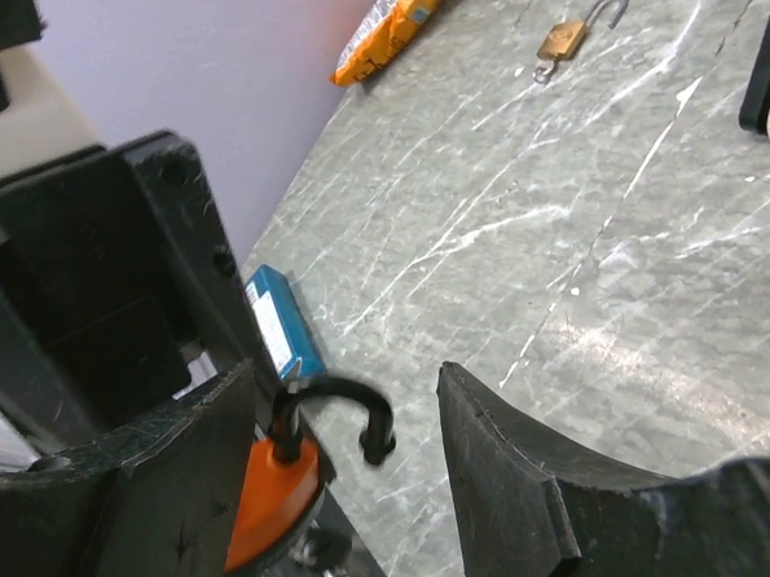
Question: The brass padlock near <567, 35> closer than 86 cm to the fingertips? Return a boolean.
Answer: True

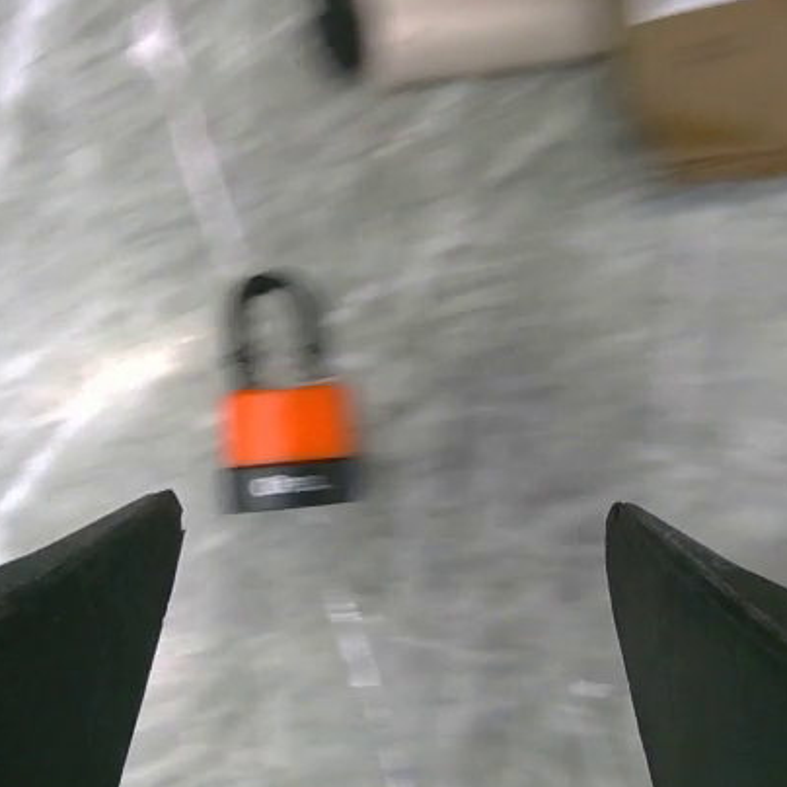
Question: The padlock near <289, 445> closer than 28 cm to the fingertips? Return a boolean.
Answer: True

